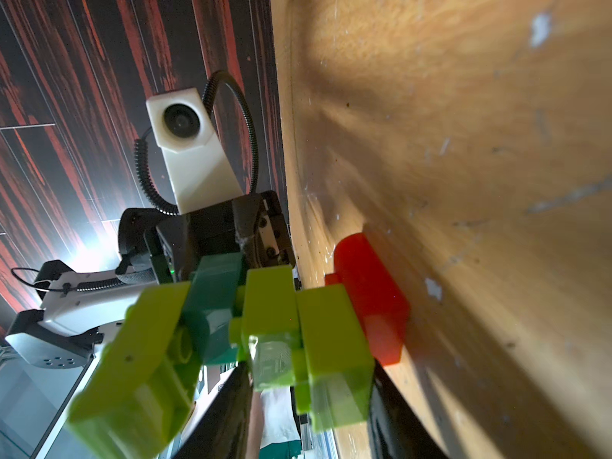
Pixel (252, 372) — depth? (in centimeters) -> Roughly 8.5 cm.
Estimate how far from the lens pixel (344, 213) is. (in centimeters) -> I'd say 15.0 cm.
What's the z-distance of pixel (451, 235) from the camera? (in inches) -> Close to 2.5 in.
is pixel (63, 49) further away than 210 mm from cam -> Yes
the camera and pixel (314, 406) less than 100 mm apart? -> Yes
